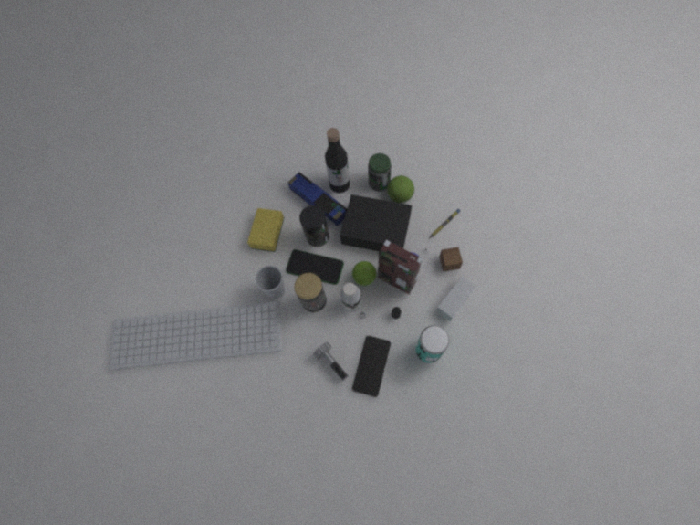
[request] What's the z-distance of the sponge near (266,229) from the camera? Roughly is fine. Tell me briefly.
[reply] Looks like 47in.
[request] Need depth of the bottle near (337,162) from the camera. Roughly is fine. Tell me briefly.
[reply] 44in or so.
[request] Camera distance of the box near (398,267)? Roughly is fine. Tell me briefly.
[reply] Roughly 40in from the viewpoint.
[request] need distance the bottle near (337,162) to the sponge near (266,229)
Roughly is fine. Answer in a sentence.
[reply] The distance is about 10in.
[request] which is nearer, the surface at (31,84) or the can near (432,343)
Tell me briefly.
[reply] Closer: the can near (432,343)
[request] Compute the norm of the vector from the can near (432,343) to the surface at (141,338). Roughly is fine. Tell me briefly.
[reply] Roughly 29in.
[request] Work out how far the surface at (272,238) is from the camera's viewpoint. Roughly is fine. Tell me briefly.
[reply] Around 46in.
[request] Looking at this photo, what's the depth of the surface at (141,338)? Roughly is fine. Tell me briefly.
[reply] Looks like 44in.
